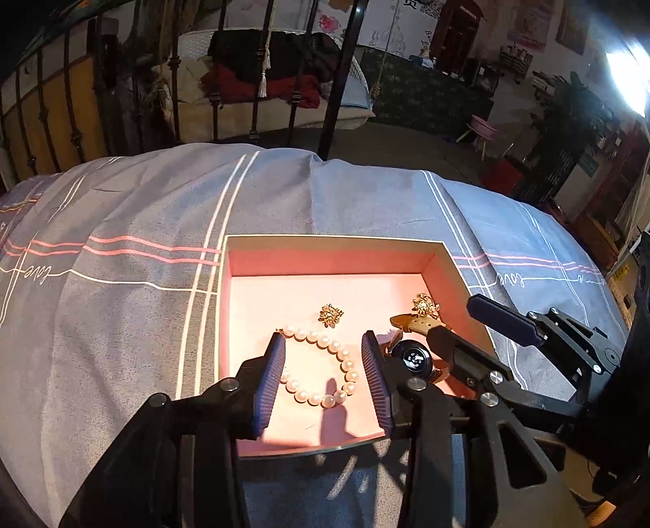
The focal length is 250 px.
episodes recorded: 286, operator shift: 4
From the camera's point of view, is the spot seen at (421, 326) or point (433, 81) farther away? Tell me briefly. Point (433, 81), by depth.
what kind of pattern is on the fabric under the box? it has thin white and pink lines crossing it, with a bit of cursive-style lettering.
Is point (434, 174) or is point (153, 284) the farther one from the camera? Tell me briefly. That's point (434, 174).
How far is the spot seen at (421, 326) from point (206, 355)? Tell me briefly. About 6.1 inches, straight-line.
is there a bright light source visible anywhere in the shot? yes, there's a glaring white light near the upper right edge.
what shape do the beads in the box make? they form a rounded loop with a gap on the left side.
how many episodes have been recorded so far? 286 episodes
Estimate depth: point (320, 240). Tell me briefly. Approximately 7.7 inches.
